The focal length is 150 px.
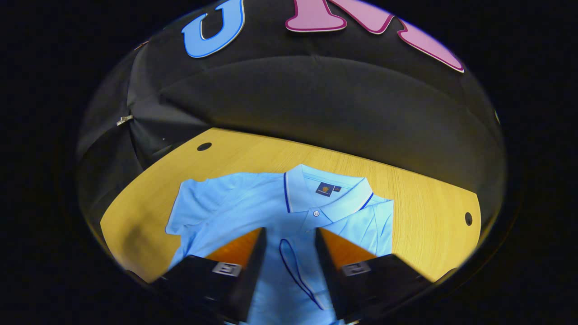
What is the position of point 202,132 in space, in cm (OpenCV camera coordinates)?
(-40.5, -17.9, 56.8)

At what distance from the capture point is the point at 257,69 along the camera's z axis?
0.237 m

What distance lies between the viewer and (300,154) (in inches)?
14.02

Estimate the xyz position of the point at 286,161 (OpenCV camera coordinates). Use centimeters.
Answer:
(-0.8, -1.1, 33.5)

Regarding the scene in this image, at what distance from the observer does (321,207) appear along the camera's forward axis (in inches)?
8.61

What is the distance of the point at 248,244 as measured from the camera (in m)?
0.113

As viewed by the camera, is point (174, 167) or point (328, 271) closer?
point (328, 271)

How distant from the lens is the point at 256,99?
1.046ft

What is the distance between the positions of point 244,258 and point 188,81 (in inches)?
21.78

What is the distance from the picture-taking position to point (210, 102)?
38.1 centimetres

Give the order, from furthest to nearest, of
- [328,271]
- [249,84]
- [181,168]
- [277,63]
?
[181,168] > [249,84] > [277,63] > [328,271]

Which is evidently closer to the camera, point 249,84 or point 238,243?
point 238,243

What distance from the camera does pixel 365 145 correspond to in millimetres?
294

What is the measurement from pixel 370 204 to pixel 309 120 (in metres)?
0.237

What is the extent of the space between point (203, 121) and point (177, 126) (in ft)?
0.513

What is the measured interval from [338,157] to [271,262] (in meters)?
0.291

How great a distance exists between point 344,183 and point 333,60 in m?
0.253

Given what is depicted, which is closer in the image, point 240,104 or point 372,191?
point 372,191

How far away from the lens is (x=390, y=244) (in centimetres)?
14.1

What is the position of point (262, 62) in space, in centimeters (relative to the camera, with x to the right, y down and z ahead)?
(-5.6, -24.0, 21.8)

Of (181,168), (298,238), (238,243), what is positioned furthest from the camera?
(181,168)

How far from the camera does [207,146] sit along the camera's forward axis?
1.405ft

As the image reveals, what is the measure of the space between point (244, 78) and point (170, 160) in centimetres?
38.9
